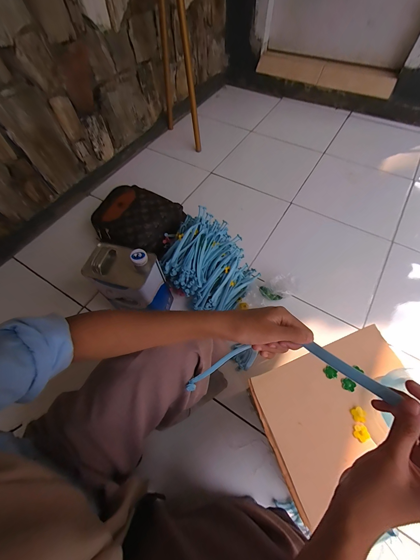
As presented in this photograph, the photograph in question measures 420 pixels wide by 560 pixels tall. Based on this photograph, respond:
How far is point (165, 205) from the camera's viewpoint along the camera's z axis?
0.793 meters

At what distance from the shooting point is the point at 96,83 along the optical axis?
2.839 ft

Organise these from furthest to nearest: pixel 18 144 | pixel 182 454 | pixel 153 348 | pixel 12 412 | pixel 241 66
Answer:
pixel 241 66
pixel 18 144
pixel 182 454
pixel 12 412
pixel 153 348

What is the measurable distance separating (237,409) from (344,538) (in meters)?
0.447

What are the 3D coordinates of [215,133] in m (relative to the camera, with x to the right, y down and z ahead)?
(0.029, -0.711, 1.149)

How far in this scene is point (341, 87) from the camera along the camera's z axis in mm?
1192

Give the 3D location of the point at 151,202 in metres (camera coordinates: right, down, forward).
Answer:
(-0.192, -0.254, 0.779)

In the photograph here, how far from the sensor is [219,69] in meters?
1.339

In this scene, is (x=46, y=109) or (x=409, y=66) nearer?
(x=46, y=109)

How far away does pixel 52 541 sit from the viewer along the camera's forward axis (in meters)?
0.154

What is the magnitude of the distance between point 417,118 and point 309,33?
0.672m

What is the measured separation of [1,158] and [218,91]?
1.168 meters

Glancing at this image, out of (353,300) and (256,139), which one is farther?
(256,139)

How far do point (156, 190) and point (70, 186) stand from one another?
33.9 centimetres

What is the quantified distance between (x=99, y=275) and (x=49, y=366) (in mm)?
335

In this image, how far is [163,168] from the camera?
97.3 cm

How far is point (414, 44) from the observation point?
100.8 cm

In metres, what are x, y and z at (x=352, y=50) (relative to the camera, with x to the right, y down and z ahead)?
(0.679, -1.098, 1.134)

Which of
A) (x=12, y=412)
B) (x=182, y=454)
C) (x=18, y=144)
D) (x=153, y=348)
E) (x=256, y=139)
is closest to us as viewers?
(x=153, y=348)

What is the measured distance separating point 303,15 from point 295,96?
1.017ft

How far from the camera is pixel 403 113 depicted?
1.154 meters

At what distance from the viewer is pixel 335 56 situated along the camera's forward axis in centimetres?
116.6

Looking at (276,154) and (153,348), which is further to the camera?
(276,154)
